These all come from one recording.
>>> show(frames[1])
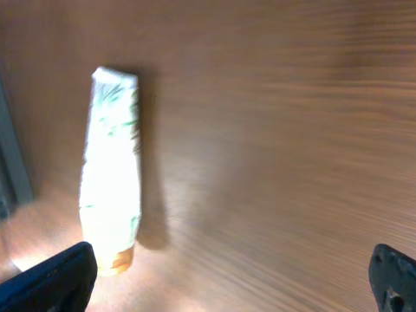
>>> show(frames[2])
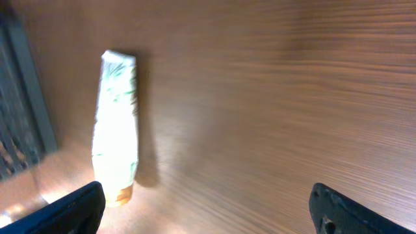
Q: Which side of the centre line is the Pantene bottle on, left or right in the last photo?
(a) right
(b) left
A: b
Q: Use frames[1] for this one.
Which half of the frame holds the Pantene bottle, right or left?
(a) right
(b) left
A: b
